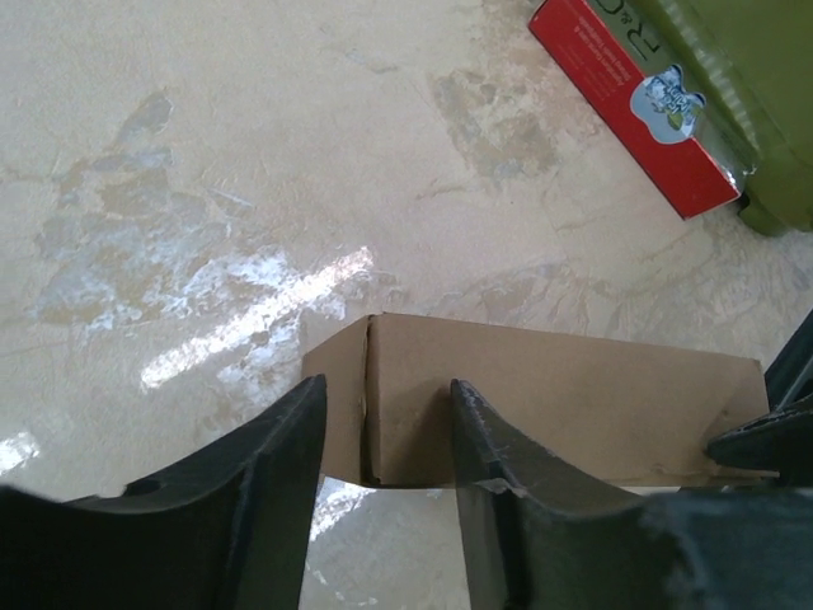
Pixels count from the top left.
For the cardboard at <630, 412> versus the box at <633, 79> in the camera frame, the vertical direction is down.
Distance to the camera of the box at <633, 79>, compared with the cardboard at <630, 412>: farther.
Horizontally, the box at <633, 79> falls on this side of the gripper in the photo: right
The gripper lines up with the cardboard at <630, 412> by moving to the right.
